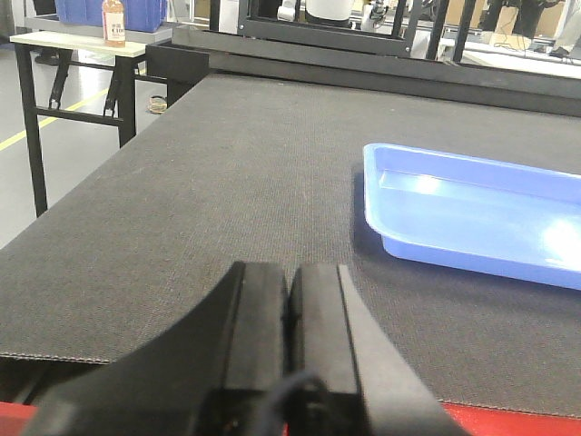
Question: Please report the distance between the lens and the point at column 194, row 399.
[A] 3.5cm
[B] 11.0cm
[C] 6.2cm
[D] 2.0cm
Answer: C

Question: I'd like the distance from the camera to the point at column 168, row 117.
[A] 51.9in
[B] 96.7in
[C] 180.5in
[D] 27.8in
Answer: D

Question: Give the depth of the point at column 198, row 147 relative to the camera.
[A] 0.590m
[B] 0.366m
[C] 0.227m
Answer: A

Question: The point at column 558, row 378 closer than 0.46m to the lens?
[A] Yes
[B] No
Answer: A

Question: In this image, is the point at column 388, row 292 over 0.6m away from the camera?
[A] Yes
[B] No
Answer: B

